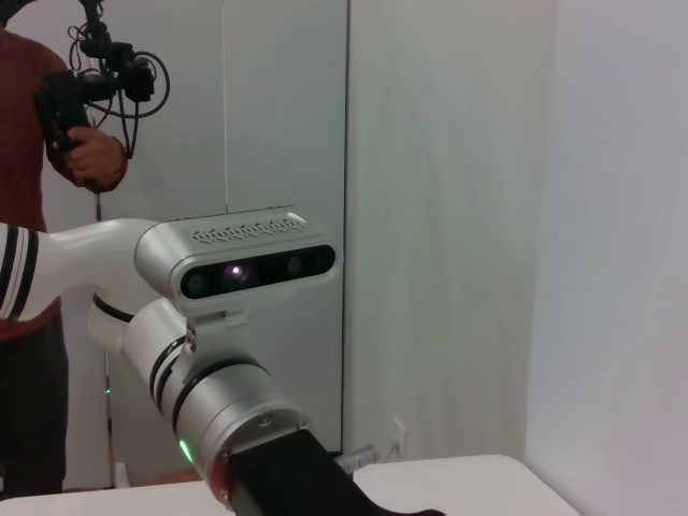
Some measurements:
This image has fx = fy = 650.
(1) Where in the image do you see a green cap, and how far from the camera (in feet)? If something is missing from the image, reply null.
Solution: null
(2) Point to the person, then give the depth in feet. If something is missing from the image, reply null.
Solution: (24,183), 4 feet
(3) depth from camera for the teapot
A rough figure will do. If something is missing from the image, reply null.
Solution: null
